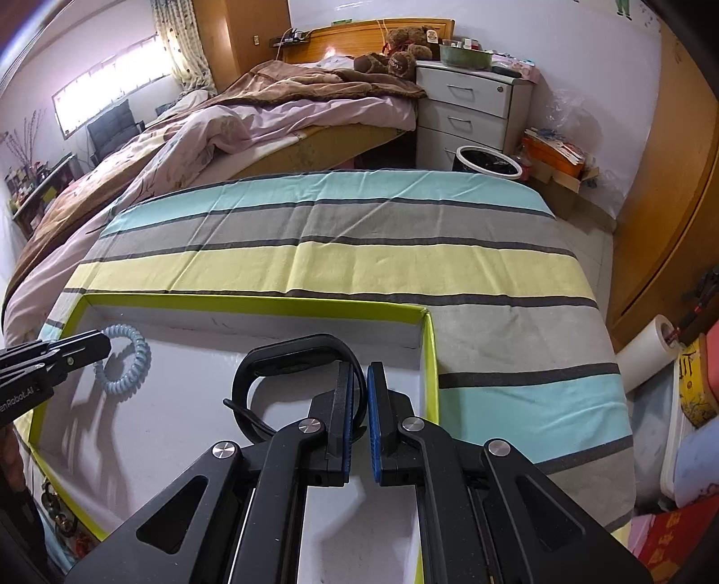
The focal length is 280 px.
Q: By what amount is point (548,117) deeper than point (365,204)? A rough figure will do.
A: 60 cm
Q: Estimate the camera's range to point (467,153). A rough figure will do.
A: 84 cm
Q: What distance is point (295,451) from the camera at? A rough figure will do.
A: 6 cm
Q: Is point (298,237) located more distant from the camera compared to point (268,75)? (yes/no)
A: no
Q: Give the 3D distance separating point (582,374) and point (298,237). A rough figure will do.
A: 22 cm
